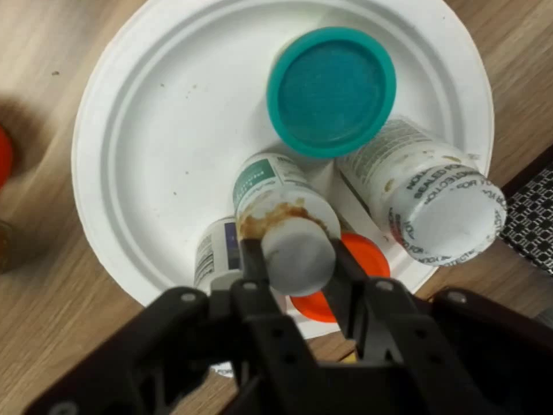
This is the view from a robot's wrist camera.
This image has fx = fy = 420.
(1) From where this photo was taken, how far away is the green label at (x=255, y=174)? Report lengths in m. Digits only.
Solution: 0.198
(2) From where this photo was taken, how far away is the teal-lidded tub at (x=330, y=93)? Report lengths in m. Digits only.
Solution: 0.169
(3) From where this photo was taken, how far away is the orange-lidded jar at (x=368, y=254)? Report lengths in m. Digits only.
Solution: 0.203
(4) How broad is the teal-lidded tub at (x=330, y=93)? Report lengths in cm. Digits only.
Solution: 5.1
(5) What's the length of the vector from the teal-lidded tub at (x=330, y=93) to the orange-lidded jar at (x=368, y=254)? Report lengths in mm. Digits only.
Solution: 81
